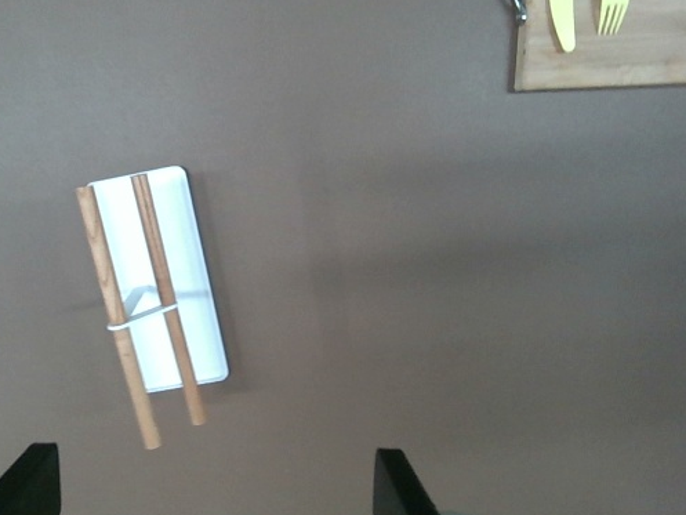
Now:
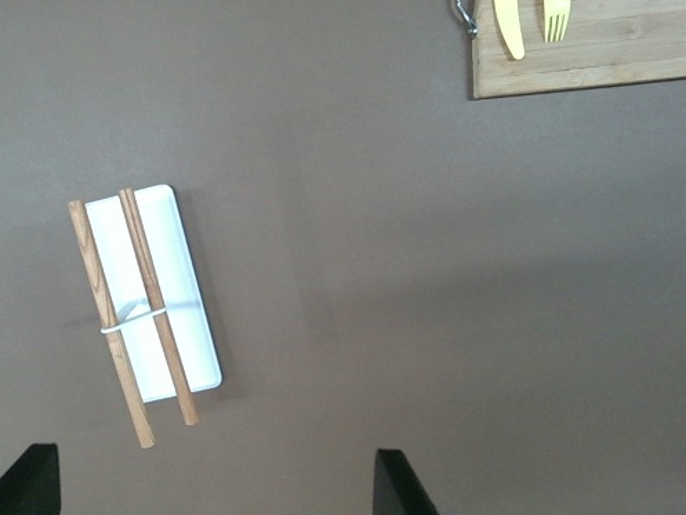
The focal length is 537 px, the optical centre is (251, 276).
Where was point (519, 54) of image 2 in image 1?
[569, 46]
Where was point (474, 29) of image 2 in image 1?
[523, 15]
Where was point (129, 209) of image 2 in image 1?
[142, 196]
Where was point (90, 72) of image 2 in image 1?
[100, 37]
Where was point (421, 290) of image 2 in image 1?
[441, 291]
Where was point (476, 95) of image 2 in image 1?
[518, 88]
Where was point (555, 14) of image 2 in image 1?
[613, 3]
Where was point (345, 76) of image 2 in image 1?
[379, 58]
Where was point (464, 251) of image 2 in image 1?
[489, 253]
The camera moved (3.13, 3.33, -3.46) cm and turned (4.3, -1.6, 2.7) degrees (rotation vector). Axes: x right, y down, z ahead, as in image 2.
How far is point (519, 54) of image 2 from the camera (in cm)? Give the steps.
Same point in image 1: (569, 46)
Lens distortion: small
With the camera's turn undone = (569, 46) rotated by (-4.3, 1.6, -2.7) degrees = (569, 74)
Parallax in x = 569 - 519 = 50 px
Pixels from centre = 569 - 251 = 318 px
Depth = (focal length * move right - pixels from centre * move ahead) / parallax = (537 * 3.13 - 318 * (-3.46)) / 50 = (1680.81 - (-1100.28)) / 50 = 2781.09 / 50 = 55.6 cm
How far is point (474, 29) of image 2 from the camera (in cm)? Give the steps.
Same point in image 1: (523, 15)
Lens distortion: small
With the camera's turn undone = (523, 15) rotated by (-4.3, 1.6, -2.7) degrees = (521, 47)
Parallax in x = 521 - 474 = 47 px
Pixels from centre = 521 - 251 = 270 px
Depth = (focal length * move right - pixels from centre * move ahead) / parallax = (537 * 3.13 - 270 * (-3.46)) / 47 = (1680.81 - (-934.2)) / 47 = 2615.01 / 47 = 55.6 cm
